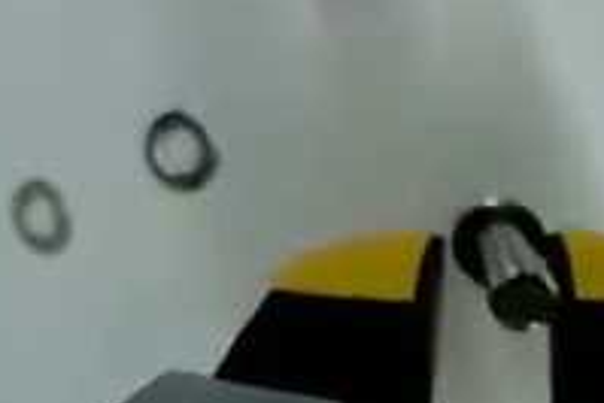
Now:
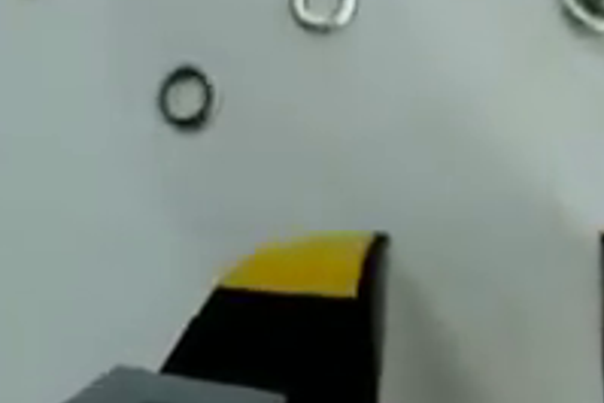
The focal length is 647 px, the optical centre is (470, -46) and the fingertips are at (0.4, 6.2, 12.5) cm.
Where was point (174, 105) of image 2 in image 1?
[28, 213]
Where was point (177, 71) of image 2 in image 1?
[32, 180]
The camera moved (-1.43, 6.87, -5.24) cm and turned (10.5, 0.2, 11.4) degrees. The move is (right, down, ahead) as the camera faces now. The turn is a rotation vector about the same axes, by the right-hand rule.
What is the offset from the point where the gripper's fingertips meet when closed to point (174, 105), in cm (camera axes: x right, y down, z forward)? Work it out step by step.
Match in image 1: (28, 213)
Lens distortion: too large to triangulate
Estimated depth ≈ 16.5 cm
Right of the camera ≈ -8.3 cm
Down from the camera ≈ 4.2 cm
From the fingertips = (right, down, depth) - fingertips = (-8.3, 4.2, 16.5) - (0.4, 6.2, 12.5) = (-8.7, -2.0, 4.0) cm
Between the fingers? no
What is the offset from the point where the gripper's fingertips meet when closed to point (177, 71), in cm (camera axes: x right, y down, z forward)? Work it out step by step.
Match in image 1: (32, 180)
Lens distortion: too large to triangulate
Estimated depth ≈ 17.0 cm
Right of the camera ≈ -8.4 cm
Down from the camera ≈ 3.4 cm
From the fingertips = (right, down, depth) - fingertips = (-8.4, 3.4, 17.0) - (0.4, 6.2, 12.5) = (-8.8, -2.8, 4.5) cm
Between the fingers? no
